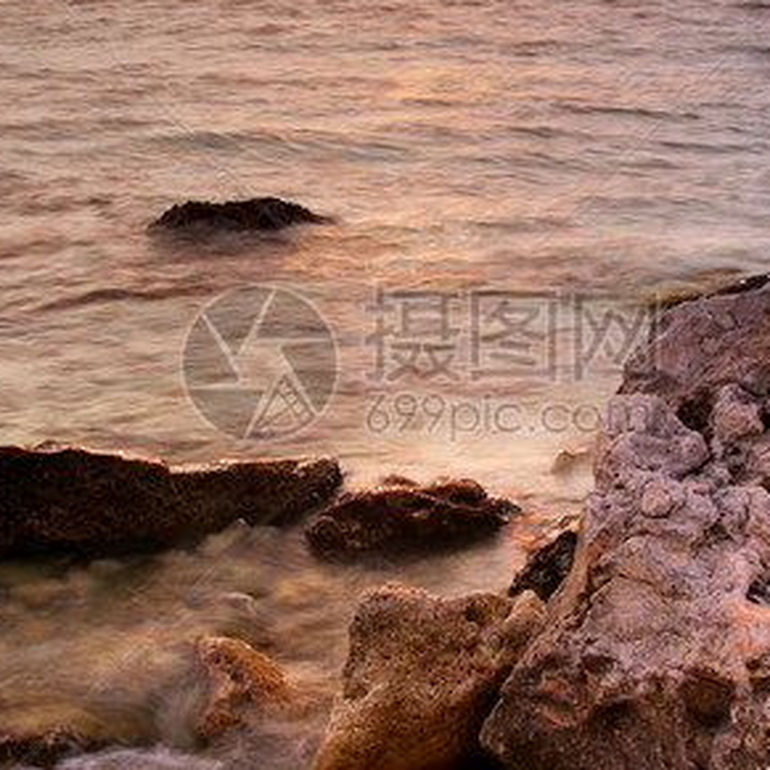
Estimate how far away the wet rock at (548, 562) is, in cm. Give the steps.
Edges: (571, 522), (531, 593)
True size ≈ 32.7 cm
Apparent size = sqrt((571 - 531)^2 + (593 - 522)^2) = 81 px
Focal length ≈ 1570 px
Distance = focal length * true size / apparent size = 1570 * 32.7 / 81 = 633.8 cm
